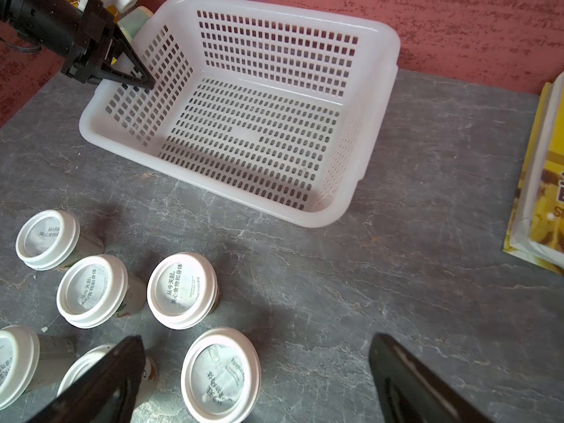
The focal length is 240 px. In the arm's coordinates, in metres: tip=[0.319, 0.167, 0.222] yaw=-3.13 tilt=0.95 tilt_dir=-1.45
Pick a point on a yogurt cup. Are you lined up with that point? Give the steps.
Yogurt cup: at (17, 359)
Spot straight below the gripper: (282, 348)
Error right in the image ≈ -0.257 m
Error up in the image ≈ -0.012 m
Image right, in the arm's axes = (cos(yaw), sin(yaw)) = (cos(-3.13), sin(-3.13)) = (-1.000, -0.012)
Image up, in the arm's axes = (-sin(yaw), cos(yaw)) = (0.012, -1.000)
Move = error right × image right + error up × image up = -0.257 × (-1.000, -0.012) + (-0.012) × (0.012, -1.000) = (0.257, 0.015) m
Goal = tip + move = (0.319, 0.167) + (0.257, 0.015) = (0.576, 0.182) m
Distance to move = √(0.257² + 0.015²) = 0.257 m
Lined up (within 0.02 m)? 0.257 ≥ 0.02, so no
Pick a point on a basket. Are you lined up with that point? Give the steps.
Basket: at (258, 118)
Spot straight below the gripper: (282, 348)
Error right in the image ≈ -0.023 m
Error up in the image ≈ 0.312 m
Image right, in the arm's axes = (cos(yaw), sin(yaw)) = (cos(-3.13), sin(-3.13)) = (-1.000, -0.012)
Image up, in the arm's axes = (-sin(yaw), cos(yaw)) = (0.012, -1.000)
Move = error right × image right + error up × image up = -0.023 × (-1.000, -0.012) + 0.312 × (0.012, -1.000) = (0.027, -0.312) m
Goal = tip + move = (0.319, 0.167) + (0.027, -0.312) = (0.346, -0.145) m
Distance to move = √(0.027² + (-0.312)²) = 0.313 m
Lined up (within 0.02 m)? 0.313 ≥ 0.02, so no
